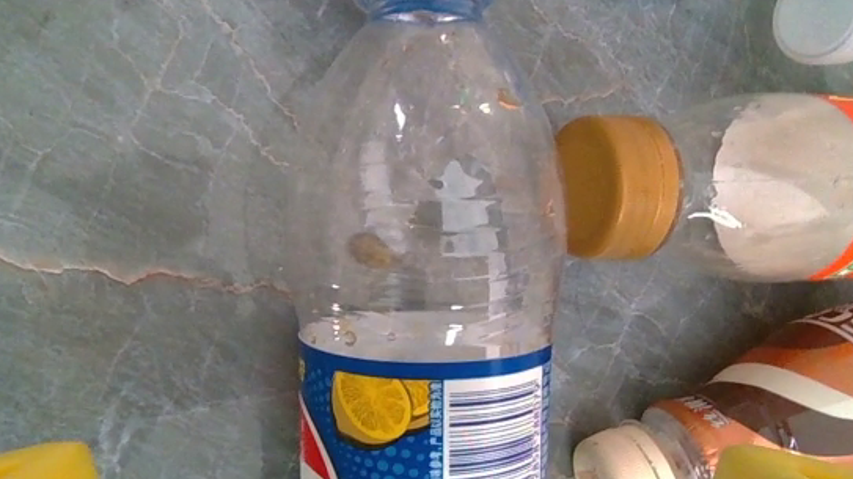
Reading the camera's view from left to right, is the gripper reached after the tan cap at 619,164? no
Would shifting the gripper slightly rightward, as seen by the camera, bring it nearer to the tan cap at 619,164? yes
